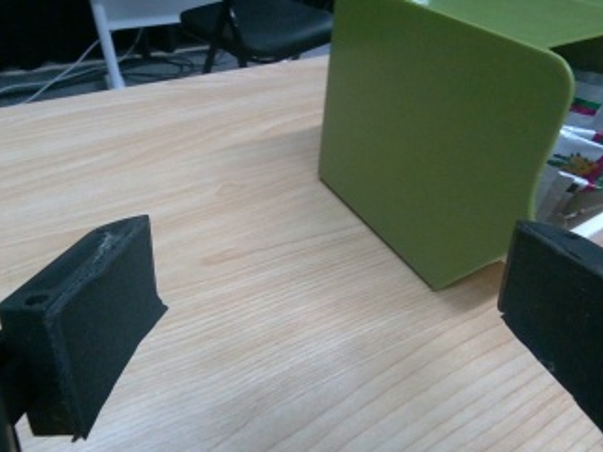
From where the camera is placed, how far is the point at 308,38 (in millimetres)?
1069

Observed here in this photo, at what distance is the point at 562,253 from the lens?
0.072 m

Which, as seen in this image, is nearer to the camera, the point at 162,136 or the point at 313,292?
the point at 313,292

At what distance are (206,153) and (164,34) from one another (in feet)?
6.190

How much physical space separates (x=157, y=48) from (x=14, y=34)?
22.87 inches

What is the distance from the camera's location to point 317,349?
19.5cm

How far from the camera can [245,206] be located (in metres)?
0.269

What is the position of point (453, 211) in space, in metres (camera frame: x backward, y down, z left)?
(-0.194, -0.007, -0.071)

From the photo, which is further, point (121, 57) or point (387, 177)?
point (121, 57)

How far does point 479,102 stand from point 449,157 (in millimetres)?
28

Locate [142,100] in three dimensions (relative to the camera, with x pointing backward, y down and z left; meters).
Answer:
(-0.371, -0.115, 0.146)

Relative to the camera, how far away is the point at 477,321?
21.2 cm

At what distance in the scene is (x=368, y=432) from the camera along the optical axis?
16.9 centimetres

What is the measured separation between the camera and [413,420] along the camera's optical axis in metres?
0.173

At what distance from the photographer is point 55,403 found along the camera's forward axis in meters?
0.060

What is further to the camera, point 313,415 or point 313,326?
point 313,326

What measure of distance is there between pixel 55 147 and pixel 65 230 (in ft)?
0.330

